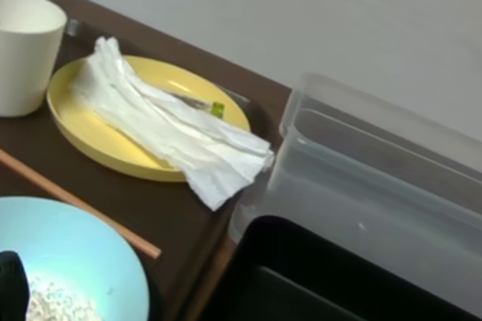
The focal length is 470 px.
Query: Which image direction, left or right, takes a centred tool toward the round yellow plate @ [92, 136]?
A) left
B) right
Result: A) left
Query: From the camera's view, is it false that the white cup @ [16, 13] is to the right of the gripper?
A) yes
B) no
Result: A) yes
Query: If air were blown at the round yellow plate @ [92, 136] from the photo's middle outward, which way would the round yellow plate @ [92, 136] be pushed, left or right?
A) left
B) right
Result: A) left
